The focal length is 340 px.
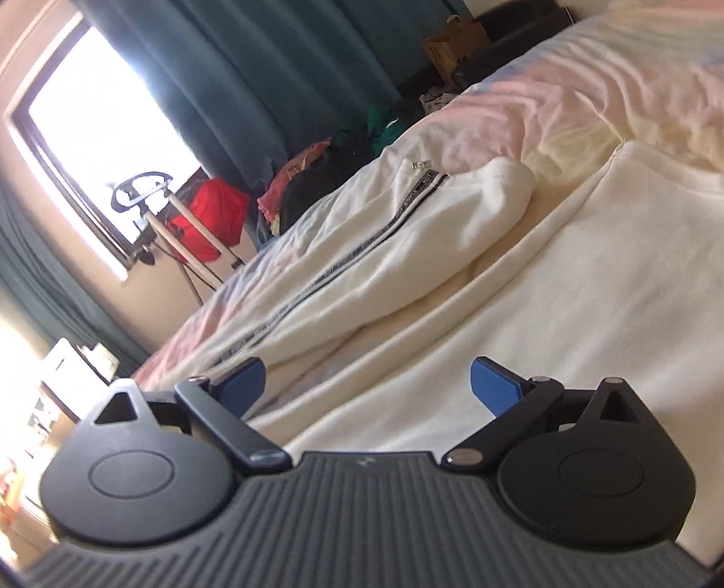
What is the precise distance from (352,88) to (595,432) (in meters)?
1.600

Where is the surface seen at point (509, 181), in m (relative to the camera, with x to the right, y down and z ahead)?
(0.121, -0.085, 0.263)

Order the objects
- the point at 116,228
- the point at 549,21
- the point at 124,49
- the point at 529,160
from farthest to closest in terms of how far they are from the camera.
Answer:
the point at 116,228 → the point at 124,49 → the point at 549,21 → the point at 529,160

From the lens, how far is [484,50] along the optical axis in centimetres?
85.0

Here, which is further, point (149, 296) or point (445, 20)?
point (149, 296)

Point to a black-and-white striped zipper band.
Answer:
(353, 253)

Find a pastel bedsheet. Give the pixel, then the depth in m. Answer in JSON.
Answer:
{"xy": [588, 81], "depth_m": 0.326}

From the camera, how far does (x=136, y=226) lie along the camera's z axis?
1.528 metres

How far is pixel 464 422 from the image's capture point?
6.15 inches

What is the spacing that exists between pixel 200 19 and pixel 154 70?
1.031 feet

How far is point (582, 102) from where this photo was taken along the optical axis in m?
0.303

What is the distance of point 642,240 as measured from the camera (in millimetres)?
153

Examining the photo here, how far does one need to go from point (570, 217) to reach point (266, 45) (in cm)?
153.3

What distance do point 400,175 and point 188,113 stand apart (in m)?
1.289

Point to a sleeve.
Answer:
(452, 221)

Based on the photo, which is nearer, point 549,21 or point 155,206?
point 549,21

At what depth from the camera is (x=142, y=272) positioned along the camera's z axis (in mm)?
1501

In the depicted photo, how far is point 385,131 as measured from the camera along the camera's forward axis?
103.6 cm

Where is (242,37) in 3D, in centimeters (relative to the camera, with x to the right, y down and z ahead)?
(-56.7, -109.2, 114.7)

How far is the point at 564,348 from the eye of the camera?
5.81 inches
